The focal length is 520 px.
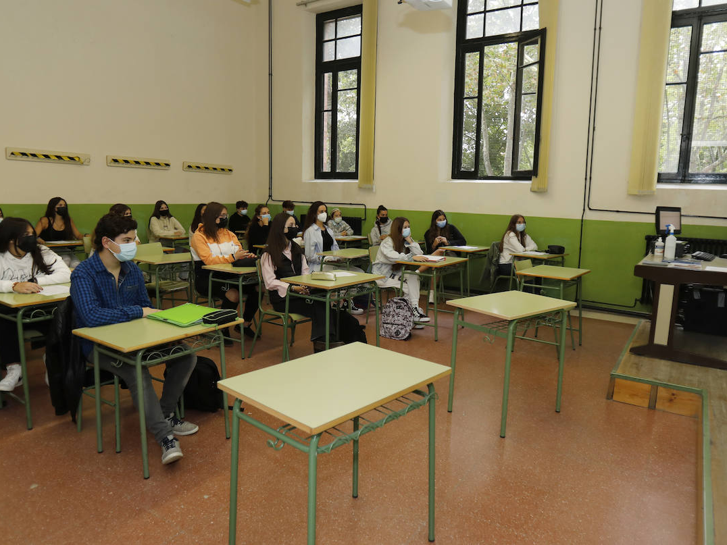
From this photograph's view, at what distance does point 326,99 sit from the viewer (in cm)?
849

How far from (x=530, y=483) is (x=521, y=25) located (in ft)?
19.3

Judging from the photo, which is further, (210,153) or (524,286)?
(210,153)

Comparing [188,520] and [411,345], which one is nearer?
[188,520]

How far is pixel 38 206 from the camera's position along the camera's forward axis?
6.24 meters

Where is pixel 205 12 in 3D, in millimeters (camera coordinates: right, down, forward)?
(-2398, -3946, 7919)

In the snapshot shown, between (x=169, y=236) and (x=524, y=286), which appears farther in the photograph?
(x=169, y=236)

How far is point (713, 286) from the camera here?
4.43 meters

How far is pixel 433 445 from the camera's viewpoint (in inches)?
76.0

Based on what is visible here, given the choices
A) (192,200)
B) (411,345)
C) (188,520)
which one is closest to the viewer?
(188,520)

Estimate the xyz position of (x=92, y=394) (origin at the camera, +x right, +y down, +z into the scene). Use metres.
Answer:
(-1.57, 0.71, 3.06)

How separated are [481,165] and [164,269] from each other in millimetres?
4208

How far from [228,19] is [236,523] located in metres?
8.27

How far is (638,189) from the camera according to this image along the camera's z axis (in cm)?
556

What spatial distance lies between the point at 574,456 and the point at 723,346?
2360 mm

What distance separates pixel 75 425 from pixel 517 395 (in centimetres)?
270

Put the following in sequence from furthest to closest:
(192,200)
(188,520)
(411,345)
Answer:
(192,200) > (411,345) > (188,520)

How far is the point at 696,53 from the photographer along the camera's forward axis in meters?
5.35

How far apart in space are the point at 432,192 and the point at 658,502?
541 cm

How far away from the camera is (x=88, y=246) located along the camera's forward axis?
5932 millimetres

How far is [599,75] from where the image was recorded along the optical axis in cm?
575

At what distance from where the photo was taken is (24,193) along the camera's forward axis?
6124 millimetres

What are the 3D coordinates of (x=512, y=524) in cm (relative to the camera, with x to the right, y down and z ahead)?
(60, 102, 207)
